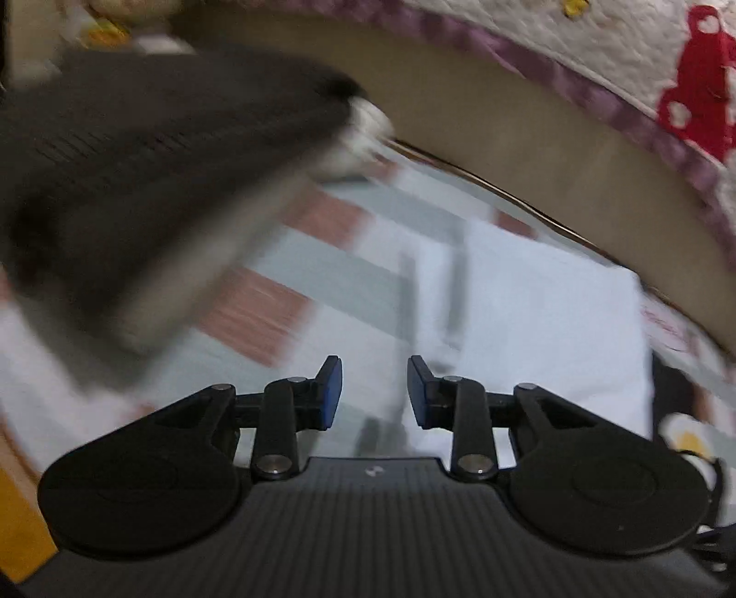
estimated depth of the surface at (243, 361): 228 millimetres
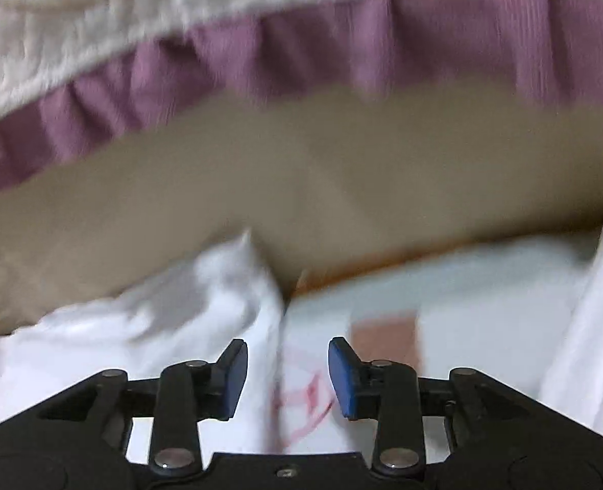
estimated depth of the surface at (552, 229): 230 millimetres
